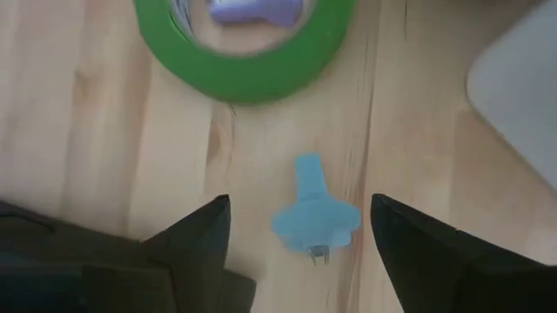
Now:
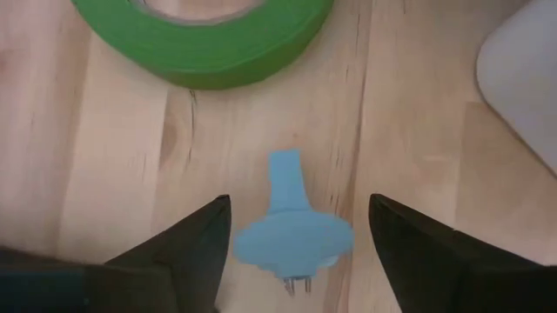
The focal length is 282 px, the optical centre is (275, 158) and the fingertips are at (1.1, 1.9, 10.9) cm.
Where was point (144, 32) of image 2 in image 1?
[198, 64]
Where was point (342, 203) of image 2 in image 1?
[354, 196]
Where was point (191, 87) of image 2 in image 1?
[230, 102]
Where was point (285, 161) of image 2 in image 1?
[309, 161]
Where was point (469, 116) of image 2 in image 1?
[460, 122]
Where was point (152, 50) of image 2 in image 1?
[205, 76]
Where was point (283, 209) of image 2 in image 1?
[307, 198]
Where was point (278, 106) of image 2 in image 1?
[301, 116]
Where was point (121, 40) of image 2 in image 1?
[182, 68]
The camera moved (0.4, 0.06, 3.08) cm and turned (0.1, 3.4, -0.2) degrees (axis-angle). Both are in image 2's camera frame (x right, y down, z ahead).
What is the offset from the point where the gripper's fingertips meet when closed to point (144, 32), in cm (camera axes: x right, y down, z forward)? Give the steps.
In image 1: (198, 64)
Lens distortion: small
Without the rotation = (198, 64) rotated by (-0.1, -3.4, 0.2) degrees = (180, 63)
Disparity in x = 180 − 144 = 36 px
Pixels from centre = 180 − 275 = -95 px
Depth = (focal length × move right − pixels from centre × move ahead) / disparity = (282 × 0.4 − (-95) × 3.08) / 36 = (112.8 − (-292.6)) / 36 = 405.4 / 36 = 11.3 cm
Right of the camera ≈ -5.4 cm
Down from the camera ≈ -5.1 cm
Offset = (right, down, depth) − fingertips = (-5.4, -5.1, 11.3) − (1.1, 1.9, 10.9) = (-6.5, -7.0, 0.4) cm
Between the fingers? no
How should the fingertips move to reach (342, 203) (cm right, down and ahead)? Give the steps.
In image 1: (354, 196)
Lens distortion: small
Without the rotation = (354, 196) rotated by (-0.1, -3.4, 0.2) degrees = (336, 196)
Disparity in y = 196 − 203 = -7 px, too small to triangulate
Estimated depth ≈ 12.5 cm
Right of the camera = (x − centre x) × depth / focal length = (342 − 275) × 12.5 / 282 = 3.0 cm
Down from the camera = (y − centre y) × depth / focal length = (203 − 158) × 12.5 / 282 = 2.0 cm
Offset = (right, down, depth) − fingertips = (3.0, 2.0, 12.5) − (1.1, 1.9, 10.9) = (1.9, 0.1, 1.6) cm
Between the fingers? maybe
